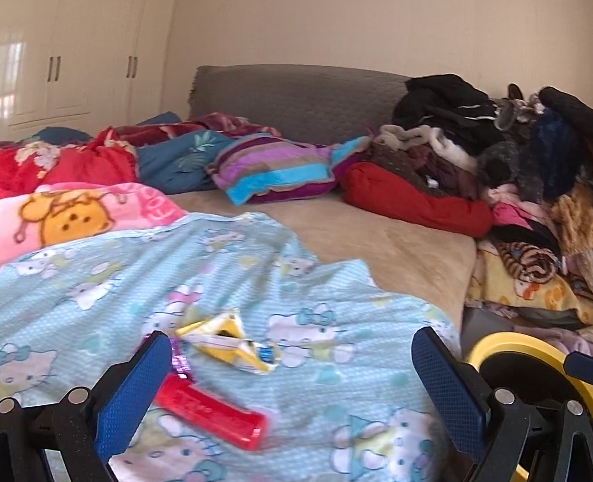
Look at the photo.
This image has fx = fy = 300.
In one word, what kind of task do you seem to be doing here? Tidying
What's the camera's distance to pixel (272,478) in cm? 16.5
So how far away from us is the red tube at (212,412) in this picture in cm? 19.3
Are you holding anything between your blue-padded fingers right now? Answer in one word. No
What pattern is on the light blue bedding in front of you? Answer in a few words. White cartoon cats with bows
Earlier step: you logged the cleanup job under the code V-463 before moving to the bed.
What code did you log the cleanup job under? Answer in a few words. Code V-463
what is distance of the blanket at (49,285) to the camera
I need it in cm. 31.2
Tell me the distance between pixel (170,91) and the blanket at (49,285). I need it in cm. 279.8
